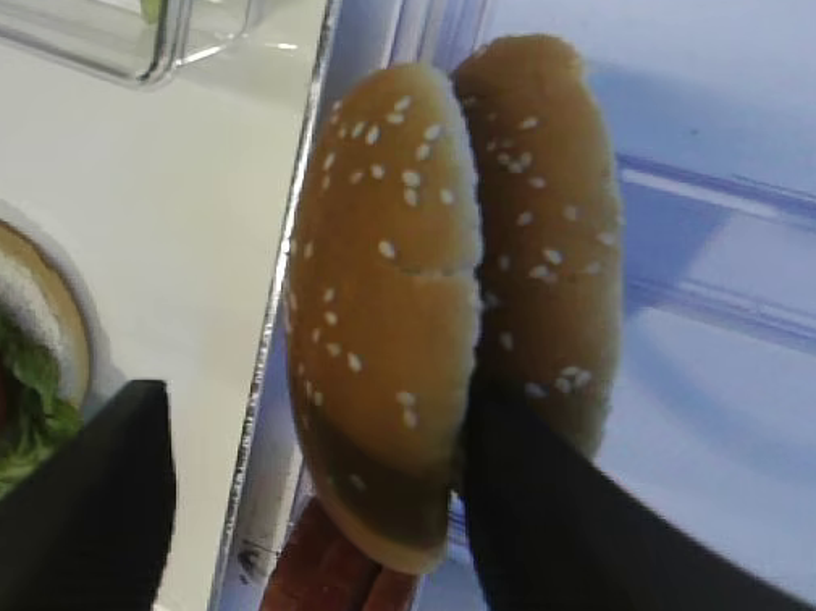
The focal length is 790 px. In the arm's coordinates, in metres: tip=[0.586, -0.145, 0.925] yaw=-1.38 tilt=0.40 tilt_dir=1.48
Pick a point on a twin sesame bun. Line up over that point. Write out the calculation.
Twin sesame bun: pixel (454, 262)
Going straight down, the gripper lands at: (320, 444)
Offset right in the image ≈ 0.018 m
Offset up in the image ≈ 0.030 m
Image right, in the arm's axes = (cos(yaw), sin(yaw)) = (cos(-1.38), sin(-1.38)) = (0.190, -0.982)
Image up, in the arm's axes = (-sin(yaw), cos(yaw)) = (0.982, 0.190)
Move = offset right * image right + offset up * image up = 0.018 * (0.190, -0.982) + 0.030 * (0.982, 0.190) = (0.033, -0.012) m
Target = tip + move = (0.586, -0.145) + (0.033, -0.012) = (0.619, -0.157) m
Distance to move = sqrt(0.033^2 + (-0.012)^2) = 0.035 m
Already lined up (within 0.02 m)? 0.035 >= 0.02, so no
